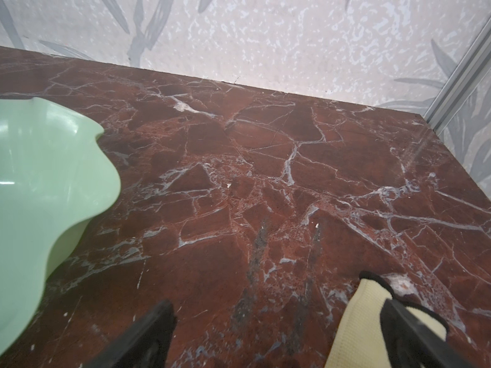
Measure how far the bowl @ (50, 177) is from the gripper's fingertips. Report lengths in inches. The bowl @ (50, 177) is 8.4 in away.
